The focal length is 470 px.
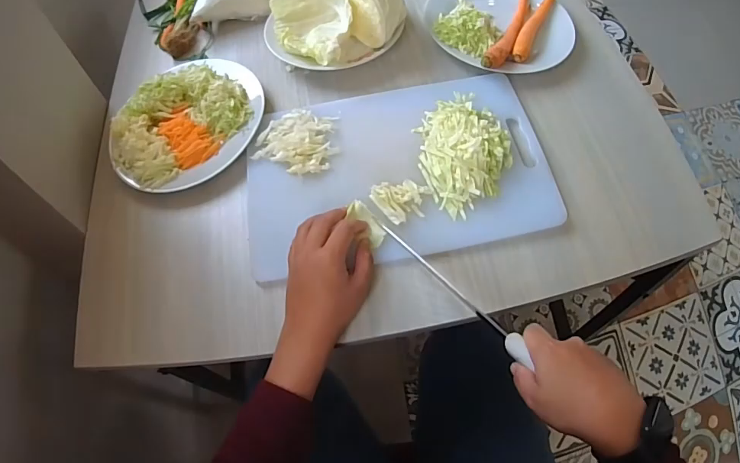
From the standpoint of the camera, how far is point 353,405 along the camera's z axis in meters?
0.645

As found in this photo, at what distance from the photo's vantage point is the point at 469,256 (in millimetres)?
490

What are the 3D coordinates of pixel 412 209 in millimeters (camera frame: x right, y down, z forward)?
(45, -23, 506)

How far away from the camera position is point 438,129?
536 millimetres

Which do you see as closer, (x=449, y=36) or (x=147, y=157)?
(x=147, y=157)

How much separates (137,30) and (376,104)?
48.9cm

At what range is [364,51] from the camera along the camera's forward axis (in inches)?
24.88

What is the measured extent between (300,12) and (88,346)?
544 millimetres

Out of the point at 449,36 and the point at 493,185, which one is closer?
the point at 493,185

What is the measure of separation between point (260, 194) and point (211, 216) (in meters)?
0.066

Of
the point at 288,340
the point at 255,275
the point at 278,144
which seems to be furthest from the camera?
the point at 278,144

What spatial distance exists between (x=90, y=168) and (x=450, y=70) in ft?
1.740

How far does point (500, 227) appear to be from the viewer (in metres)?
0.494

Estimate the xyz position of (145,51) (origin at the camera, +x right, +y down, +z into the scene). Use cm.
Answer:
(-37.3, -30.2, 68.5)

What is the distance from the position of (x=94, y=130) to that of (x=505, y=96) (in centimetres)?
59.1

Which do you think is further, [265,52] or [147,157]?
[265,52]

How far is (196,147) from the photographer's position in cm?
55.6

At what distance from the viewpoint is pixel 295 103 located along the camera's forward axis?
0.606m

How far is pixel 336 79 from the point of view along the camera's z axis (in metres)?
0.622

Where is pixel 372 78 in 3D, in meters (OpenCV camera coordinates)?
(0.006, -0.209, 0.625)

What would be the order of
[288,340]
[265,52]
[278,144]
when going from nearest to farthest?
[288,340] → [278,144] → [265,52]

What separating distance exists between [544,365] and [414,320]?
155 mm

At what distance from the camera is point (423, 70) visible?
61.9cm
